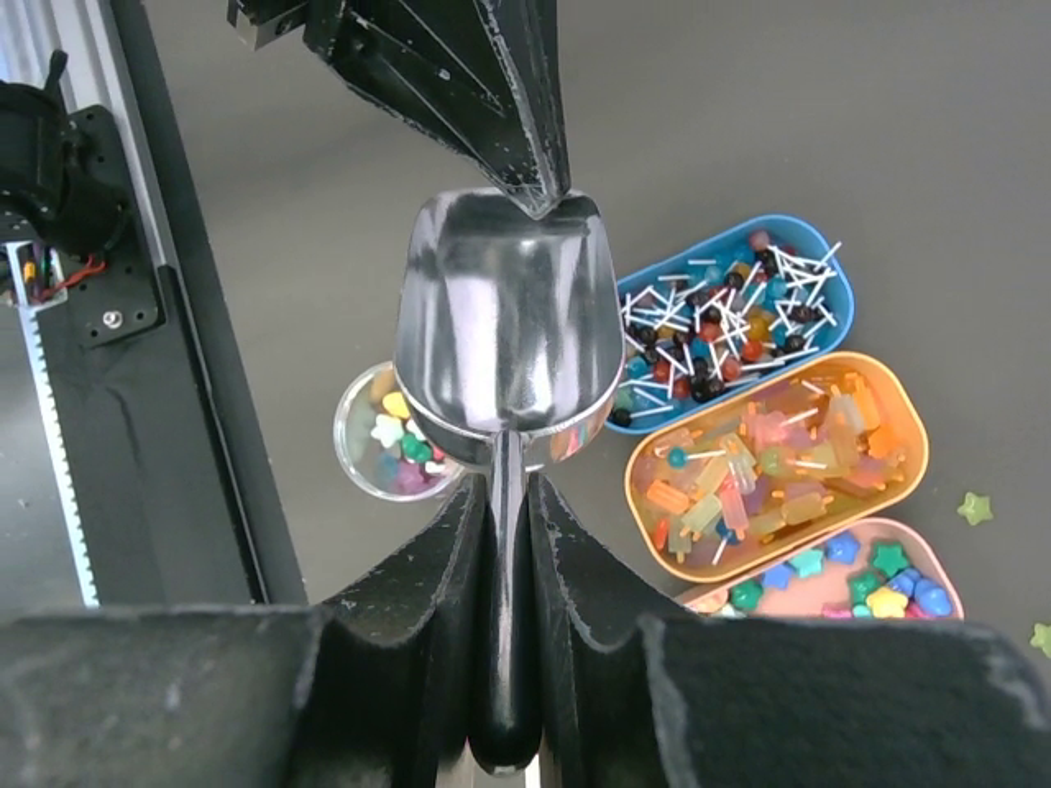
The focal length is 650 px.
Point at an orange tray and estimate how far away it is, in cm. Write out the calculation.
Position in the image: (739, 558)
Opposite edges: (641, 531), (912, 405)
Span in the image = sqrt((912 - 641)**2 + (531 - 405)**2) = 299 px
Actual span ~ 19.2 cm
Distance = focal length * actual span / span in the image = 650 * 19.2 / 299 = 41.7 cm
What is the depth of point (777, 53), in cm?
48.4
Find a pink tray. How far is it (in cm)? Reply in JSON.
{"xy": [805, 598], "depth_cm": 43.0}
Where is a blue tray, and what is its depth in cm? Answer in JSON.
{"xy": [790, 230], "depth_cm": 43.5}
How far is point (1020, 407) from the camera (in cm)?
43.8
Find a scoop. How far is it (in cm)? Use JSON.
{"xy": [509, 353], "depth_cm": 14.6}
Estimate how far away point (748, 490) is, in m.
0.43
